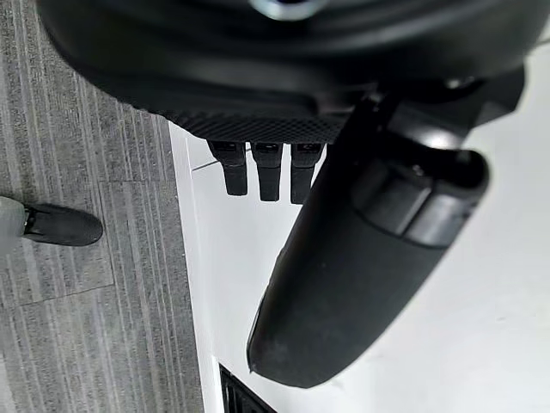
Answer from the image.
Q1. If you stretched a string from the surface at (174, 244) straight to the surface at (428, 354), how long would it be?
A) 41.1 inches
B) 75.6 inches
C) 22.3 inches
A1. C

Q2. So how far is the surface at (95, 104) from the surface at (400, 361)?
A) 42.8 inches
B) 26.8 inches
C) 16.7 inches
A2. B

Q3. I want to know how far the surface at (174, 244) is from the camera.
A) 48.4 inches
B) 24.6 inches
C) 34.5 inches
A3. B

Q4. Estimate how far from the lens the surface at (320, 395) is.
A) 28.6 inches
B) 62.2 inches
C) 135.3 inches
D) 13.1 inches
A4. D

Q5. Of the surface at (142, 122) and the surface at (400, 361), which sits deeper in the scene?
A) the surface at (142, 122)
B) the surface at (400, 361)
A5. A

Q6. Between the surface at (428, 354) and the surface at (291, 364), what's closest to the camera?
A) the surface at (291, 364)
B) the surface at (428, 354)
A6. A

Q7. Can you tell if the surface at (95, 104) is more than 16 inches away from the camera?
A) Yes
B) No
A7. A

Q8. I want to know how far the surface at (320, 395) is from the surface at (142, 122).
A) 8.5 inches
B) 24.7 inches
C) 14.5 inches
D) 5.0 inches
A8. B

